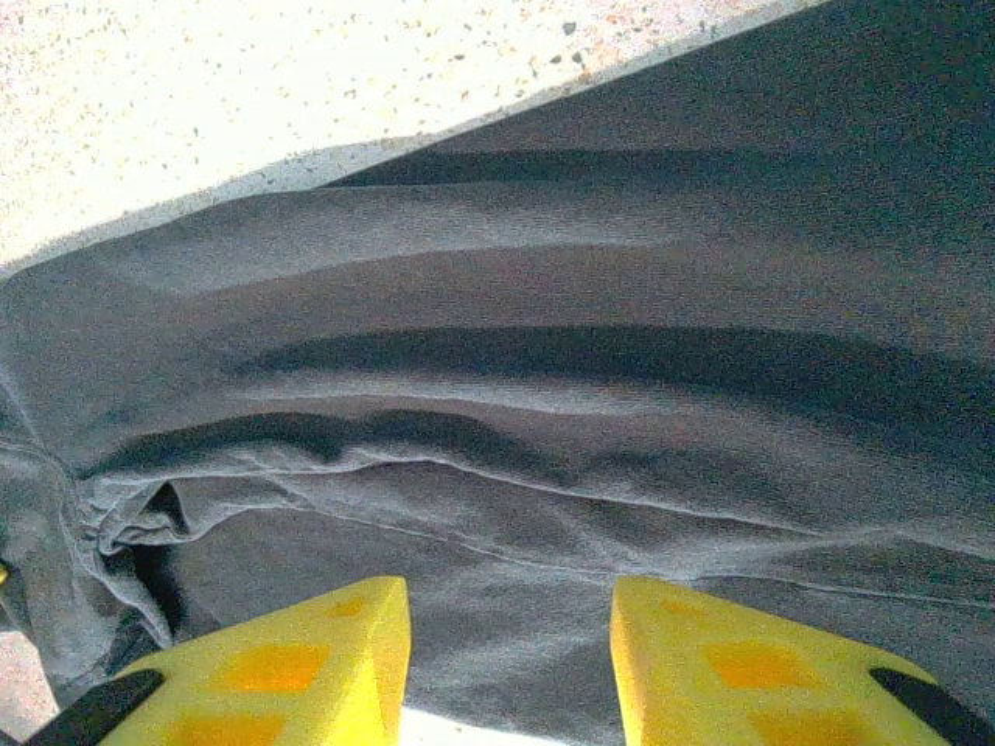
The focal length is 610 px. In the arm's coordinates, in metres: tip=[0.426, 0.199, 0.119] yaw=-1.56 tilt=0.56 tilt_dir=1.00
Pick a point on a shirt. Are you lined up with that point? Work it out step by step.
Shirt: at (544, 358)
Where the gripper would land: (665, 443)
Gap right in the picture ≈ -0.038 m
Gap up in the picture ≈ 0.023 m
Picture right, in the arm's axes = (cos(yaw), sin(yaw)) = (cos(-1.56), sin(-1.56)) = (0.011, -1.000)
Picture up, in the arm's axes = (-sin(yaw), cos(yaw)) = (1.000, 0.011)
Move = gap right * picture right + gap up * picture up = -0.038 * (0.011, -1.000) + 0.023 * (1.000, 0.011) = (0.023, 0.038) m
Goal = tip + move = (0.426, 0.199) + (0.023, 0.038) = (0.449, 0.237) m
Length of the move = sqrt(0.023^2 + 0.038^2) = 0.044 m
Lined up (within 0.02 m)? 0.044 >= 0.02, so no
